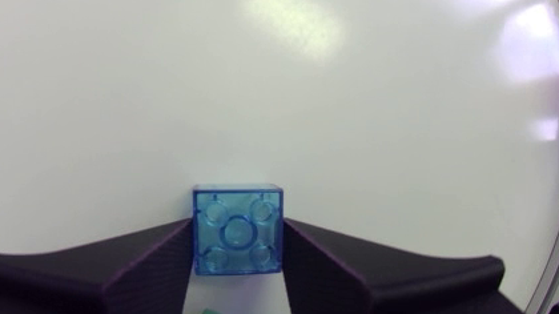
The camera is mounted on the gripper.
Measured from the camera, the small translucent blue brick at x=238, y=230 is 0.101 m away.
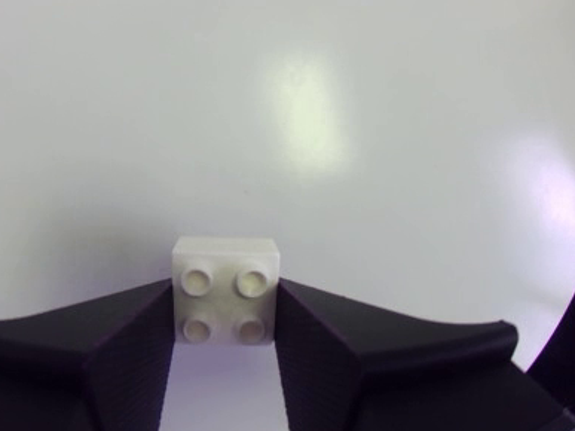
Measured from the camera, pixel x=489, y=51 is 0.157 m away.
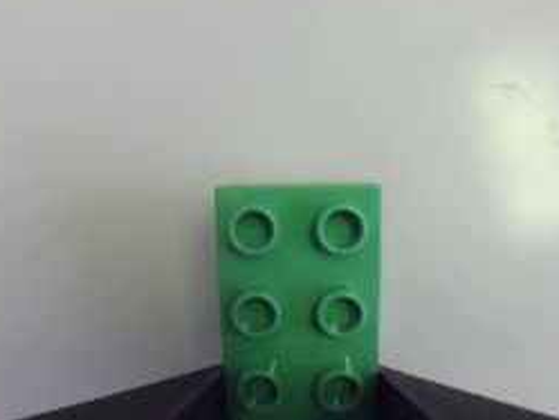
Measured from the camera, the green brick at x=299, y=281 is 0.104 m away.
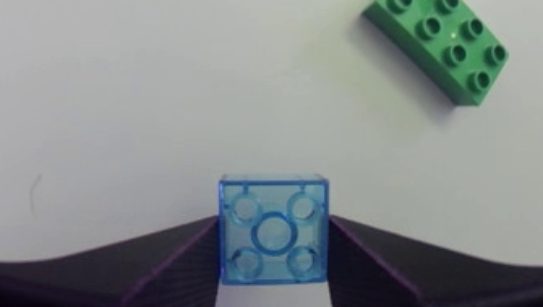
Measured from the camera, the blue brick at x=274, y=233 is 0.106 m away.
